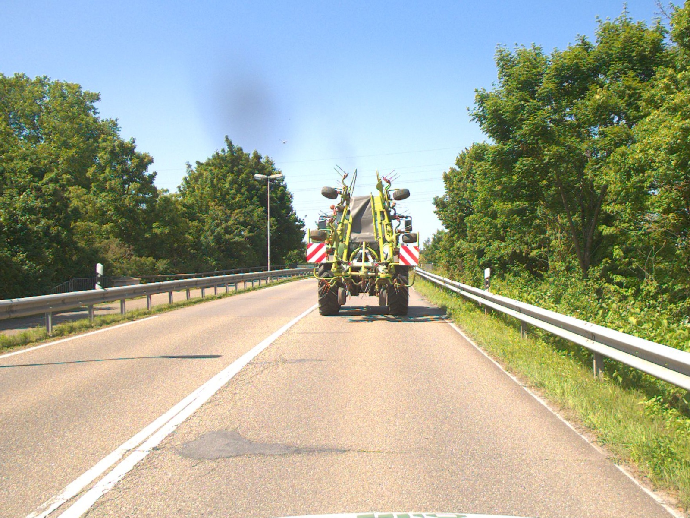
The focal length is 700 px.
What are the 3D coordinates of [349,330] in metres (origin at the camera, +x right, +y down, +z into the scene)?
(0.09, 1.39, 14.38)

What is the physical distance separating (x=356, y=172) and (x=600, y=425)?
37.1ft

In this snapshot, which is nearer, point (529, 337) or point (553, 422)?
point (553, 422)

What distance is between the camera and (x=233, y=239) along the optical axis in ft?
176

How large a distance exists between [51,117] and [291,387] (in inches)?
2466

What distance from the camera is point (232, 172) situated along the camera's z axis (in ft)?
217

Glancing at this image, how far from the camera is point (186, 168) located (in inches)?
2458

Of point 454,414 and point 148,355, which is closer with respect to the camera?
point 454,414

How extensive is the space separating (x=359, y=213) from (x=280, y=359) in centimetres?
555

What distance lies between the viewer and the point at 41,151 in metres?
54.4

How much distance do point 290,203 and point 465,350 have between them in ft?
195

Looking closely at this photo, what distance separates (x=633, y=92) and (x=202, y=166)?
183 feet

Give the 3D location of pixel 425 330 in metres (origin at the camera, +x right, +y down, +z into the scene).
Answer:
(1.65, 1.40, 14.17)

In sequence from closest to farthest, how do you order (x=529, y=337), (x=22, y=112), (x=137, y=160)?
(x=529, y=337), (x=137, y=160), (x=22, y=112)

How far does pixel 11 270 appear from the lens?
2240cm

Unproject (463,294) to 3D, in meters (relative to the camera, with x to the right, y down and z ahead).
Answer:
(3.36, 0.94, 19.59)

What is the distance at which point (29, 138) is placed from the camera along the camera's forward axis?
64.7 m

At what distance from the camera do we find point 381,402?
7193 millimetres

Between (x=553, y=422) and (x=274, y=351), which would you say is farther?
(x=274, y=351)

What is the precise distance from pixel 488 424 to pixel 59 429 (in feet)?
12.4

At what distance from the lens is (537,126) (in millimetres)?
19145

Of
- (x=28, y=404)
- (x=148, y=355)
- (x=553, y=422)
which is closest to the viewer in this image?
(x=553, y=422)

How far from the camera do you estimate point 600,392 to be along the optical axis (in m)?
7.20
